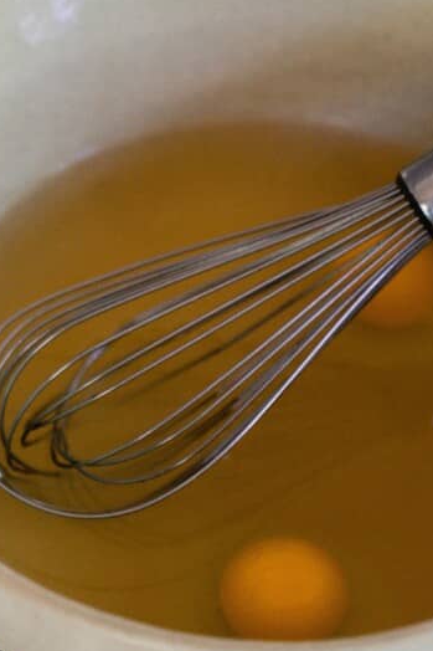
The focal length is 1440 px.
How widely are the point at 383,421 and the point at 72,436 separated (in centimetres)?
13

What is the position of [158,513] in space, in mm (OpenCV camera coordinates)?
(-23, 72, 564)

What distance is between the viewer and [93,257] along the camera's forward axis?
638 mm

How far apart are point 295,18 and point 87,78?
0.10 m

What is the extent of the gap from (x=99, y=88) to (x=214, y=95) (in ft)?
0.18

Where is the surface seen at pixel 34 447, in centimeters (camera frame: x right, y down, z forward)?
(-7, 5, 59)

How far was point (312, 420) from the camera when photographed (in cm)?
60

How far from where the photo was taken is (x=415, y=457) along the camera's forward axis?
22.8 inches

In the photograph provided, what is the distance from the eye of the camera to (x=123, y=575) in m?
0.54

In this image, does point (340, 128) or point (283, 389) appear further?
point (340, 128)

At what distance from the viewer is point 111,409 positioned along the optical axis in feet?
1.97

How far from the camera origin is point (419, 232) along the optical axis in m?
0.54

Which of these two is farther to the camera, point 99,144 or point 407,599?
point 99,144

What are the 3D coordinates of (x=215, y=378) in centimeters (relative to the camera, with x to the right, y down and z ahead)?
(0, 2, 60)

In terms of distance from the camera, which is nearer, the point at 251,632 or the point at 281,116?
the point at 251,632

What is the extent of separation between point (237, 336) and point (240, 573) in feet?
0.33

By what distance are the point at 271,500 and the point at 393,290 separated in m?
0.12

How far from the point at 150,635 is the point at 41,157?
11.5 inches

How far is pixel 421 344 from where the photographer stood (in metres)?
0.62

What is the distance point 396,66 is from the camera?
638 millimetres

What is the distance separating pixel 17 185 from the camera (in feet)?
2.12
